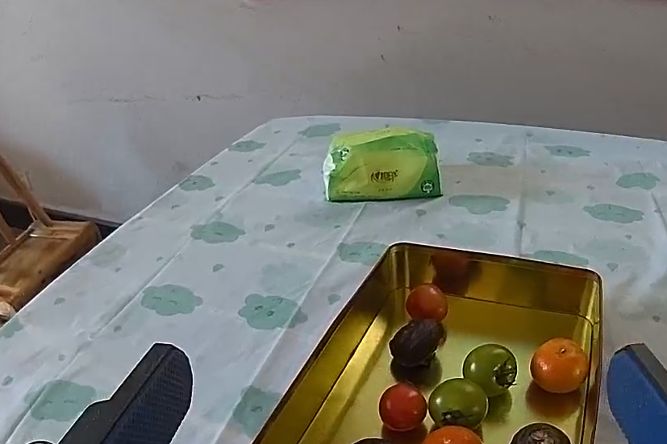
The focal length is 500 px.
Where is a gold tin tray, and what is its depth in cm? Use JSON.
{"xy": [512, 302], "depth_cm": 40.3}
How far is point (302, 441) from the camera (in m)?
0.294
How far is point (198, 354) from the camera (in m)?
0.367
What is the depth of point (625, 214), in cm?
52.9
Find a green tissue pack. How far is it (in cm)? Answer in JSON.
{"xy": [373, 163], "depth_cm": 57.1}
